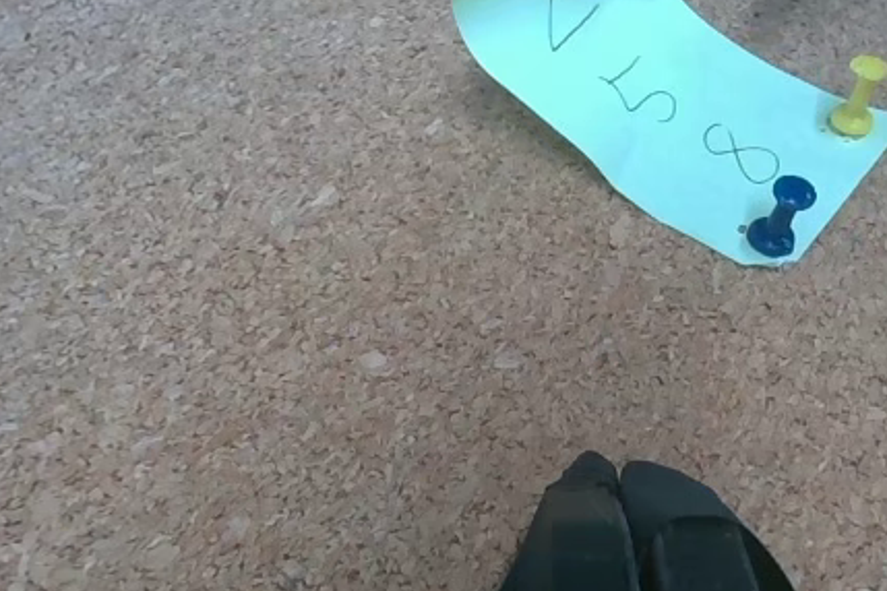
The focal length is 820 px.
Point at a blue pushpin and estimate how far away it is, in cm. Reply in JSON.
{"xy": [770, 234], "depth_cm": 13.3}
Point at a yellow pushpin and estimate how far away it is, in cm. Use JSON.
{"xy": [852, 120], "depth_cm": 14.9}
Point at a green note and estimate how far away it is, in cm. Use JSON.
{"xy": [691, 125], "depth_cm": 15.0}
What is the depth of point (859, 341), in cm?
12.4
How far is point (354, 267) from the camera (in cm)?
12.6
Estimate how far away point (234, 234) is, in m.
0.13
